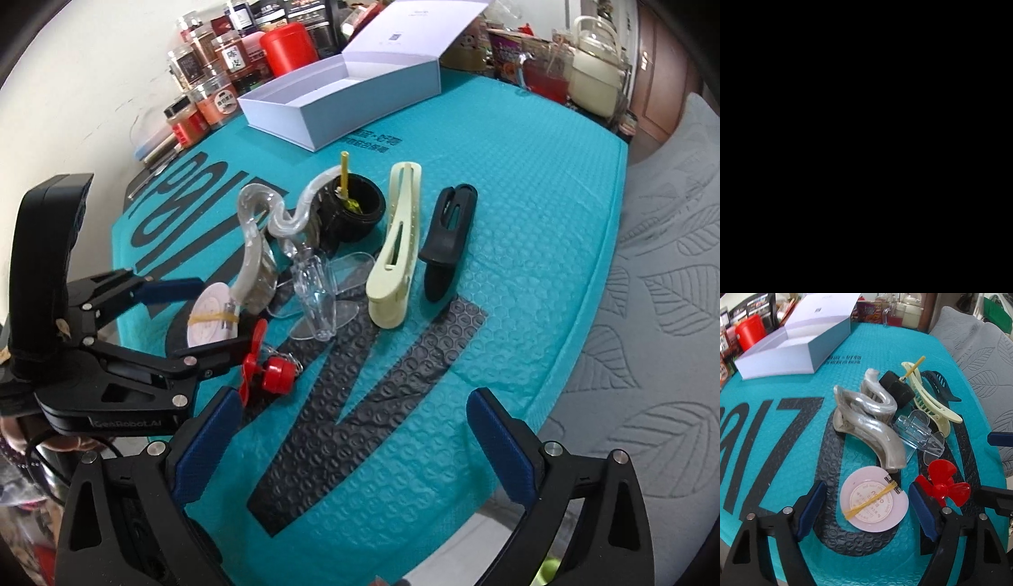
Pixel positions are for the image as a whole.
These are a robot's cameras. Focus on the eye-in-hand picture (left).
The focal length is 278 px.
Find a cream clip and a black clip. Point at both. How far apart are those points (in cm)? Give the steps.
Cream clip: pixel (396, 253), depth ≈ 16.0 cm
Black clip: pixel (445, 234), depth ≈ 14.2 cm
Difference in the image plane ≈ 2.6 cm
Depth difference = 16.0 - 14.2 = 1.8 cm
Total distance = √(difference in the image plane² + depth difference²) = √(2.6² + 1.8²) = 3.2 cm
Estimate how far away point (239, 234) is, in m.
0.227
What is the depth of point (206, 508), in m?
0.116
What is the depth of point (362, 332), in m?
0.159
